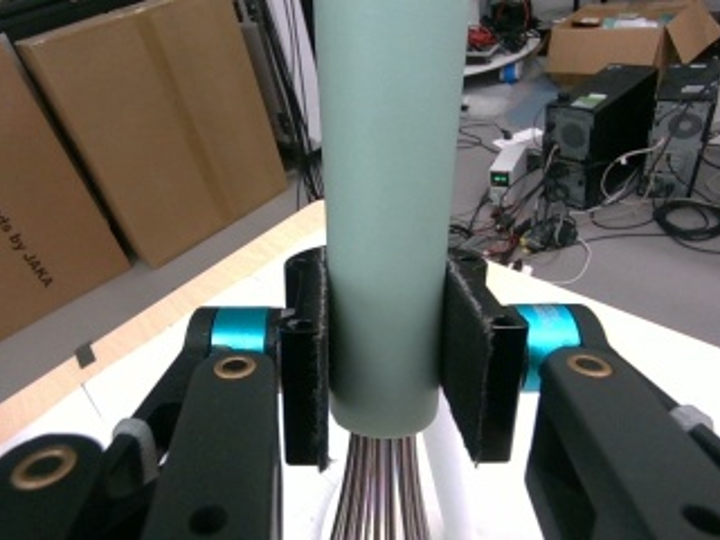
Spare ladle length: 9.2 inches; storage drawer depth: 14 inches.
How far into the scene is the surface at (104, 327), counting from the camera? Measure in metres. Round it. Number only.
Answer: 1.8
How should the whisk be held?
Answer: Grip it firmly around its smooth handle and keep the thin metal wires free so they don't bend.
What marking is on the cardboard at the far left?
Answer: It has black printed text that includes the word JAKA.
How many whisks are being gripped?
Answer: One
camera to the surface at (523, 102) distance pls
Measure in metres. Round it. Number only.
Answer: 2.5
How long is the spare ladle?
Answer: 9.2 inches
